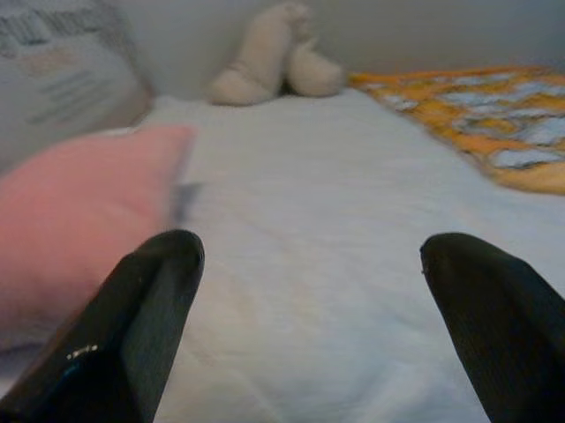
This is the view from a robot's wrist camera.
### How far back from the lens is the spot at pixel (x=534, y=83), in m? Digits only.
1.200

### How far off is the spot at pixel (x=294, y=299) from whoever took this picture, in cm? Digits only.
40.6

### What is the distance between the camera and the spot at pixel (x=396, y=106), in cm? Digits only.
106.3

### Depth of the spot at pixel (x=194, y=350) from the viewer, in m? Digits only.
0.357

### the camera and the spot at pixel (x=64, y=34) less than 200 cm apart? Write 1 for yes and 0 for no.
1

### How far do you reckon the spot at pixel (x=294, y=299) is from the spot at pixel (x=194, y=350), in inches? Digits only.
4.6

